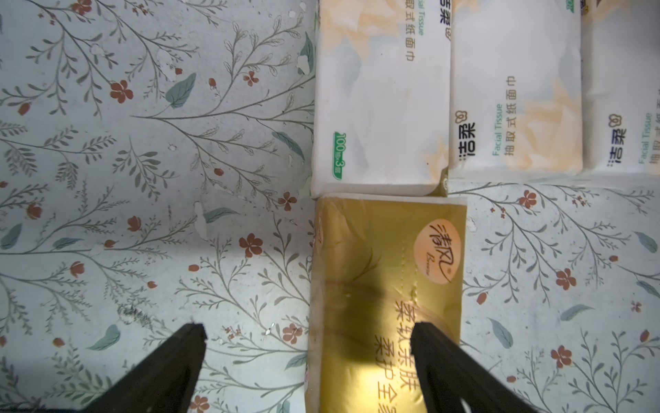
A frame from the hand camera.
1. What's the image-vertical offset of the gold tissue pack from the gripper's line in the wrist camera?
Up by 1.8 centimeters.
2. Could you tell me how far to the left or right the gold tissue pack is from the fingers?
Right by 3.8 centimeters.
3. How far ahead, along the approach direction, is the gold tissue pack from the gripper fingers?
3.5 centimeters.
